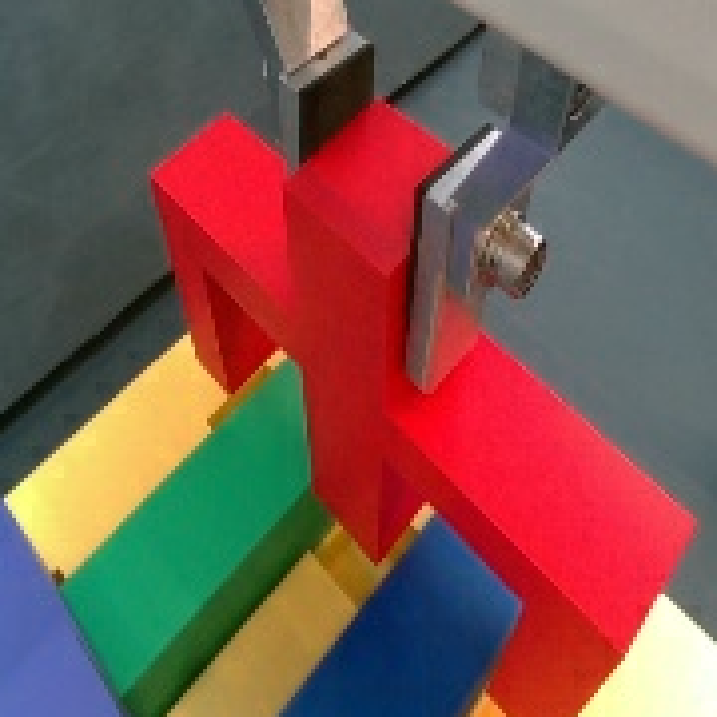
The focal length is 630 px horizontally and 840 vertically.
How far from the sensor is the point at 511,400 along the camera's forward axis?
0.146 m

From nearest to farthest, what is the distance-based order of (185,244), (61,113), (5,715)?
(5,715), (185,244), (61,113)

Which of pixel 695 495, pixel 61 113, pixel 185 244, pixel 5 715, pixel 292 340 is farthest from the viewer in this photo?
pixel 61 113

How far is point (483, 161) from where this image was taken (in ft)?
0.378

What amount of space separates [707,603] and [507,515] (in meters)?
0.199

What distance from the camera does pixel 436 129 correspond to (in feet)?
1.458

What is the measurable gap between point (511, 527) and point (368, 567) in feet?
0.431

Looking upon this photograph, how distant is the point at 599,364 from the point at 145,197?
0.263 metres

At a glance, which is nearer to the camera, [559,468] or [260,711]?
[559,468]

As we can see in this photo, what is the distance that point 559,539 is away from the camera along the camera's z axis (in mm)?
129

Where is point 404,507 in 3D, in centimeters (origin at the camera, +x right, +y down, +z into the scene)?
(1.4, 3.5, 19.1)

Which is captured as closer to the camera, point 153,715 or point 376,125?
point 376,125

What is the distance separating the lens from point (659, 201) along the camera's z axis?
407mm

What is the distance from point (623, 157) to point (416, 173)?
1.132 ft

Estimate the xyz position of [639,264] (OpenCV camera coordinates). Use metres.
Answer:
(0.167, -0.041, 0.379)

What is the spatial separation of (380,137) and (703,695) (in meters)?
0.175

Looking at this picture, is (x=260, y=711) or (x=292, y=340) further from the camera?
(x=260, y=711)

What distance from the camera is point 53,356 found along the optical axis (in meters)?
0.330

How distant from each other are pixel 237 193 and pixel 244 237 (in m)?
0.014

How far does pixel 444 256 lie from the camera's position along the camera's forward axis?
4.48 inches

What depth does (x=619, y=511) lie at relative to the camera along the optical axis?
0.132 meters

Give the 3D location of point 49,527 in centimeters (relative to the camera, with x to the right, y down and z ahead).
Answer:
(-11.9, 4.9, 23.3)

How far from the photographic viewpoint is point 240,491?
21.0cm
